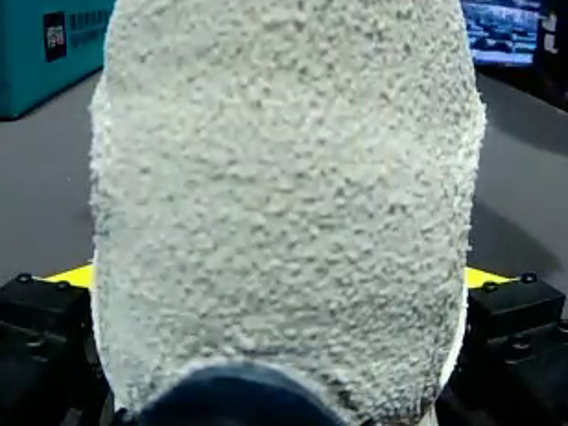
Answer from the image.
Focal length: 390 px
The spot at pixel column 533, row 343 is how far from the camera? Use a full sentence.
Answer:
The spot at pixel column 533, row 343 lies at roughly 2.6 inches from the camera.
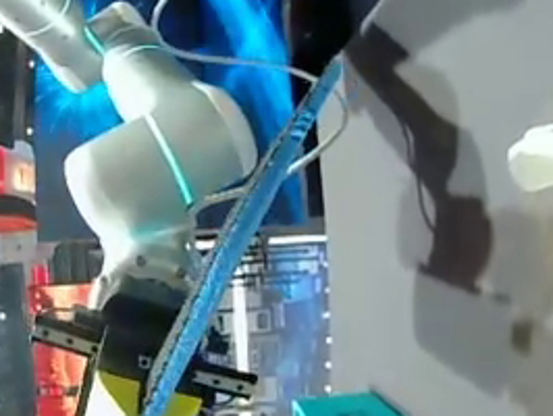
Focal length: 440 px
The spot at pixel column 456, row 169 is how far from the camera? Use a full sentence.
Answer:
The spot at pixel column 456, row 169 lies at roughly 18.2 inches from the camera.
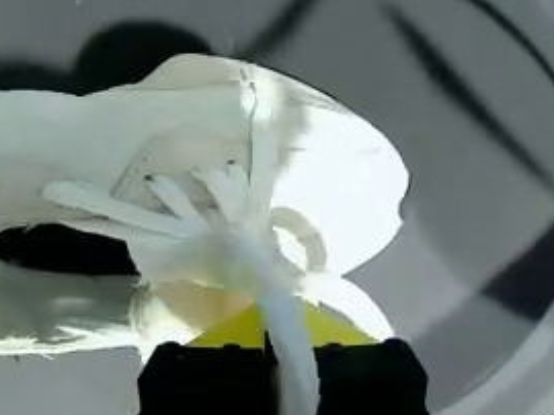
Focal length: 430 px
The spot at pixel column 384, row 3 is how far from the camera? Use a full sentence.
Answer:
The spot at pixel column 384, row 3 lies at roughly 8.1 inches from the camera.
